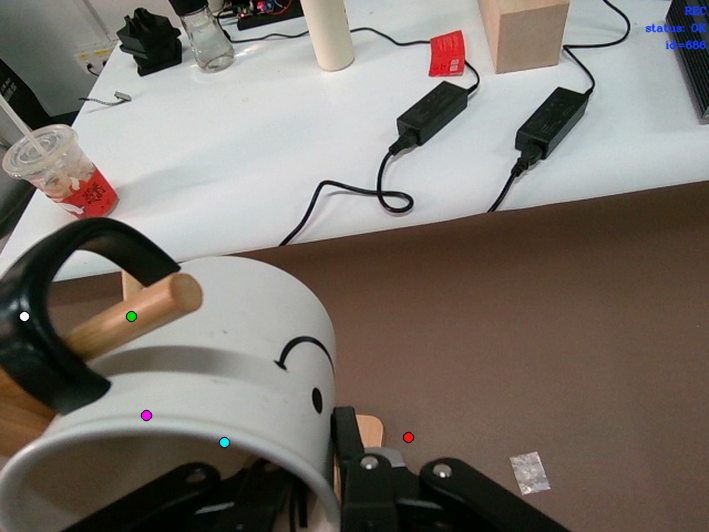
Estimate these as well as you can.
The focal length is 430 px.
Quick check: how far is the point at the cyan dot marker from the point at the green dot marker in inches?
The straight-line distance between the point at the cyan dot marker and the point at the green dot marker is 1.6 inches.
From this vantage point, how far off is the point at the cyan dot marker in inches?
The point at the cyan dot marker sits 4.4 inches from the camera.
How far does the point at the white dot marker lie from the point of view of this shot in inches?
In this image, the depth of the point at the white dot marker is roughly 3.9 inches.
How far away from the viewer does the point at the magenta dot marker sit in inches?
The depth of the point at the magenta dot marker is 4.2 inches.
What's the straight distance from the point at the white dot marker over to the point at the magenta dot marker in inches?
A string stretched from the point at the white dot marker to the point at the magenta dot marker would measure 1.4 inches.
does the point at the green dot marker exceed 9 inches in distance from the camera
Nope.
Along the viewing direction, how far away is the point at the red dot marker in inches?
The distance from the camera to the point at the red dot marker is 15.2 inches.
